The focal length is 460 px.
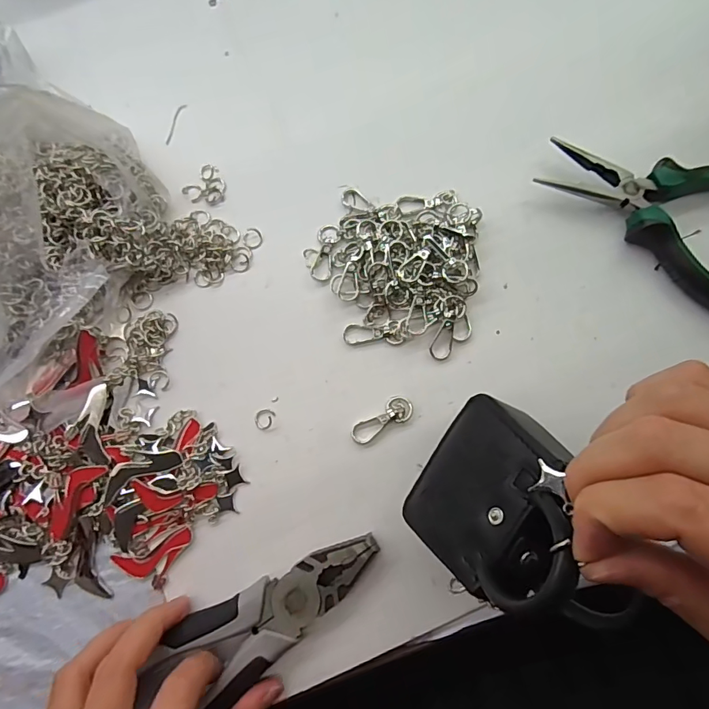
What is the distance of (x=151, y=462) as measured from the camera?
26.5 cm

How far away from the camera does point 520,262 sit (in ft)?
0.96

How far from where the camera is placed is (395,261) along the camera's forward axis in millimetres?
284

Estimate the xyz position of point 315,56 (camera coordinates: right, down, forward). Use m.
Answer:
(-0.028, -0.217, 0.332)

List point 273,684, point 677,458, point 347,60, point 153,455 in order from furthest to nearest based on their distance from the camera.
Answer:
1. point 347,60
2. point 153,455
3. point 273,684
4. point 677,458

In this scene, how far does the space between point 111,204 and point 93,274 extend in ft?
0.18

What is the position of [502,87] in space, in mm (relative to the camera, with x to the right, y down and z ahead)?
(107, -194, 330)

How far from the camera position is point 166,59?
332 mm

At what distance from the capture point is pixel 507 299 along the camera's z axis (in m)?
0.29

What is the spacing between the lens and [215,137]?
318mm

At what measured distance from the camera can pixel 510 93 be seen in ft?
1.08

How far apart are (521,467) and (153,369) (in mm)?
218

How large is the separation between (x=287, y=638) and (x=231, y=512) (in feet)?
0.24

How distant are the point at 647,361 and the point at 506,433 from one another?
13.9 centimetres

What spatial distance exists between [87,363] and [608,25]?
0.44 m

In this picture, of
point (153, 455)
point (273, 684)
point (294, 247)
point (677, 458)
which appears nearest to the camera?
point (677, 458)

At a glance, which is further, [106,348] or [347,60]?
[347,60]

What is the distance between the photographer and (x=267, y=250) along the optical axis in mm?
299

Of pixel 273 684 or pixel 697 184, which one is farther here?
pixel 697 184

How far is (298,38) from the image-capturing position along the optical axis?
0.34m

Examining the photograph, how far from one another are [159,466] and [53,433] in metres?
0.07

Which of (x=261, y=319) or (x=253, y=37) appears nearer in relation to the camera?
(x=261, y=319)

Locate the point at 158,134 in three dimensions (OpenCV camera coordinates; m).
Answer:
(-0.136, -0.153, 0.316)
